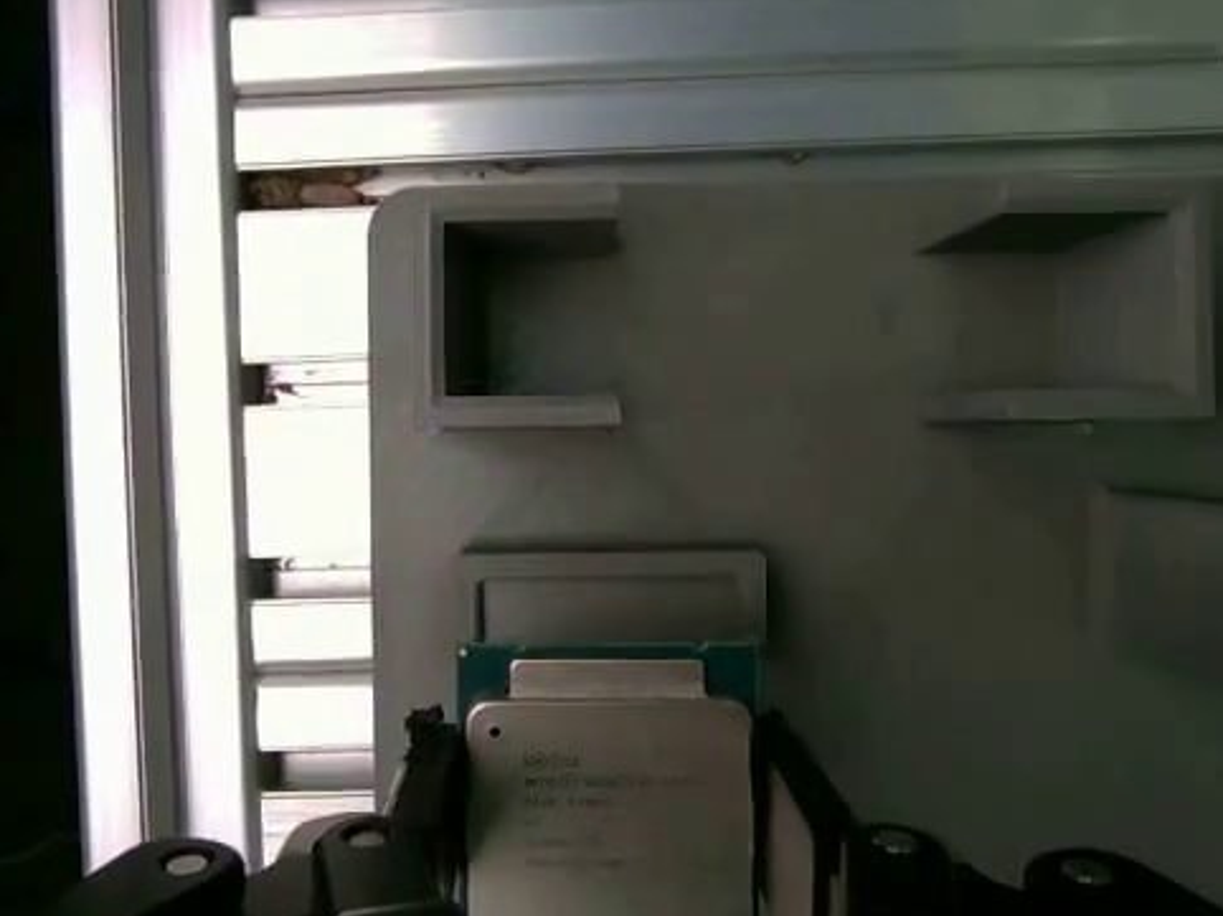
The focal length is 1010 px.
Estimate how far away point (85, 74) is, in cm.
20.5
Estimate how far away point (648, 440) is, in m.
0.197
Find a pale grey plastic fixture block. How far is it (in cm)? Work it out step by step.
Location: (1084, 282)
Edge pixels: (956, 307), (1210, 300)
Apparent size = sqrt((1210 - 956)^2 + (307 - 300)^2) = 254 px
Actual size ≈ 4.6 cm
Distance = focal length * actual size / apparent size = 1010 * 4.6 / 254 = 18.3 cm
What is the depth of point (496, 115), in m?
0.205
